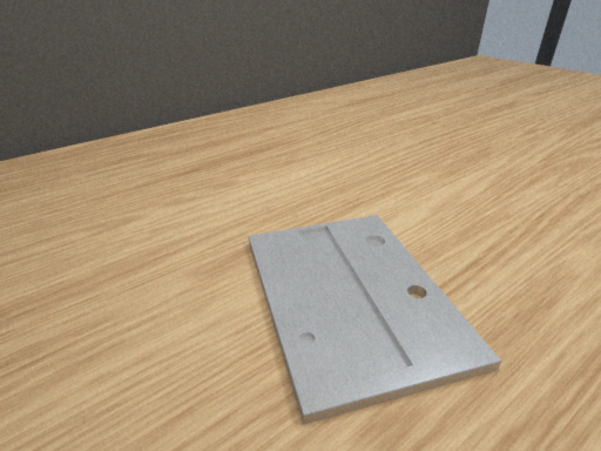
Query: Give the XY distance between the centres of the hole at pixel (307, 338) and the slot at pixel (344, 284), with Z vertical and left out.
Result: Roughly 6.3 cm
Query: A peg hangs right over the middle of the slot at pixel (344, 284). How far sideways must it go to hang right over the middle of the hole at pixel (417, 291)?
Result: Roughly 5.8 cm
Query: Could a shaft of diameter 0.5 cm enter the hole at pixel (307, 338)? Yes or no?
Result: Yes
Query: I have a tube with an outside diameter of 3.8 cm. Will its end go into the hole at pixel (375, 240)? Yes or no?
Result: No
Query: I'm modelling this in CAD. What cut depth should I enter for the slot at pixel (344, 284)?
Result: Roughly 0.4 cm
